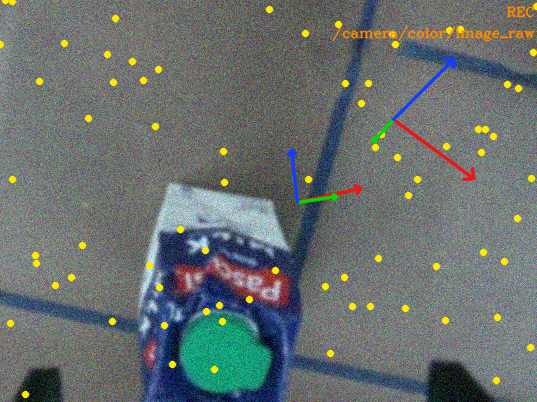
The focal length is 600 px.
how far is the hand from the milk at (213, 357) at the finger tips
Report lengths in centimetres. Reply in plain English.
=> I'd put it at 7.7 cm.
